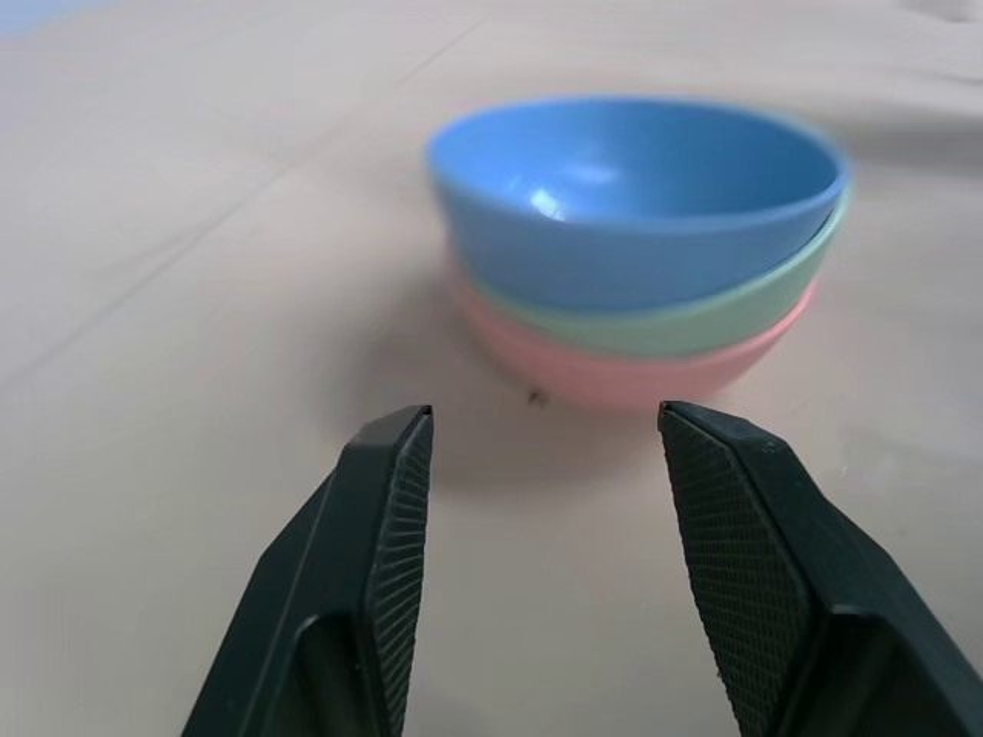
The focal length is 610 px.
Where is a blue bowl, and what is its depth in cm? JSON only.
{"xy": [599, 203], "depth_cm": 25.4}
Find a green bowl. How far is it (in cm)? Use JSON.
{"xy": [718, 321], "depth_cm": 17.3}
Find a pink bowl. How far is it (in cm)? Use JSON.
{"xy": [592, 380], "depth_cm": 18.6}
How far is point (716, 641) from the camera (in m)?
0.078
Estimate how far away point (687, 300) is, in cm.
16.8
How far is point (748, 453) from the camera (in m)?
0.073
